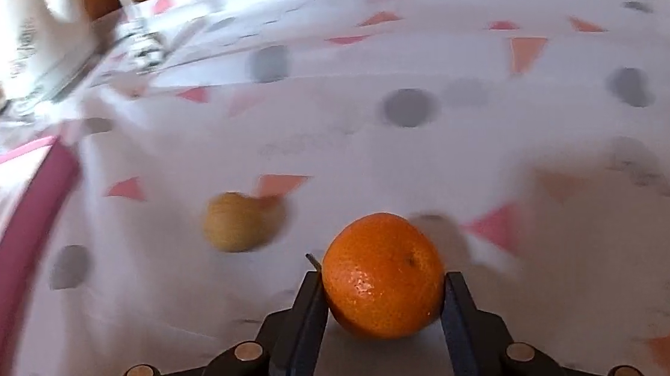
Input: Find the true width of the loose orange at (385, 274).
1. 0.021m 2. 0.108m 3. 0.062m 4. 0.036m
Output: 4
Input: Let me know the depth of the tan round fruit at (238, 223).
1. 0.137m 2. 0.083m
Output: 1
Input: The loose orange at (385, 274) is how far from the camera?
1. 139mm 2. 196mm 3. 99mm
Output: 3
